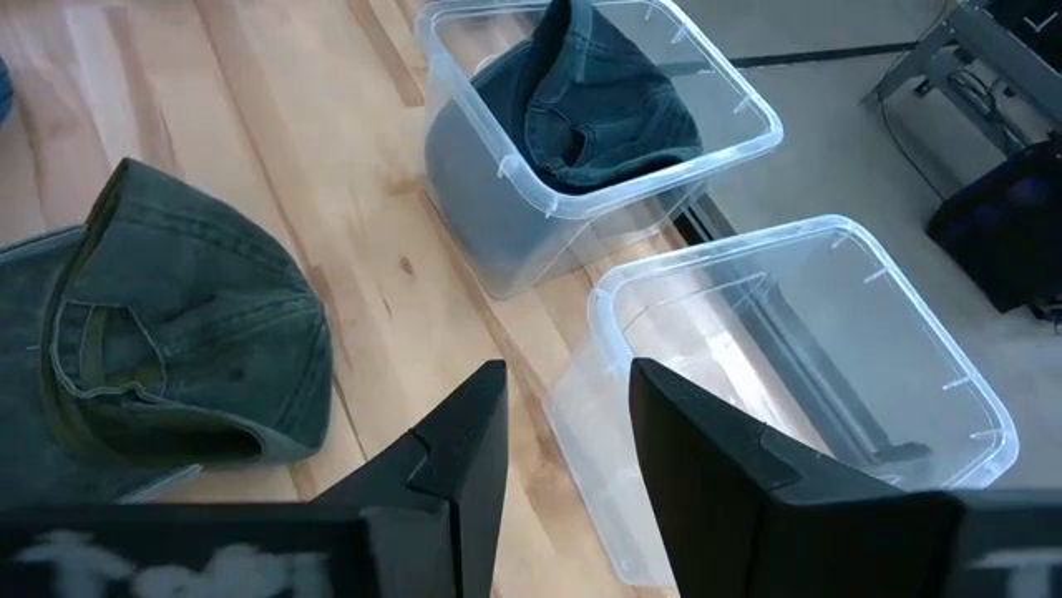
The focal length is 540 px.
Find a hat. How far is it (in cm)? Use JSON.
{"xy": [168, 351], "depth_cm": 32.9}
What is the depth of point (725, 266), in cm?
34.8
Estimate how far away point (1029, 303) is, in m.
2.010
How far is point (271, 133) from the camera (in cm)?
45.1
